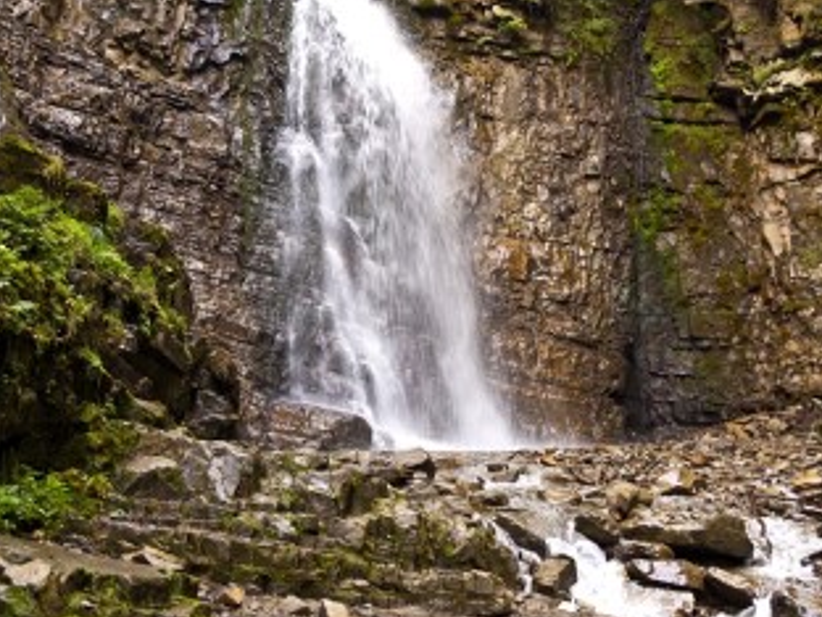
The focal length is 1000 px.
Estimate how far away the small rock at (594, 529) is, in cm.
831.2
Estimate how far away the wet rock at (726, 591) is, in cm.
722.3
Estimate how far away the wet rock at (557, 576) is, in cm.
728.1
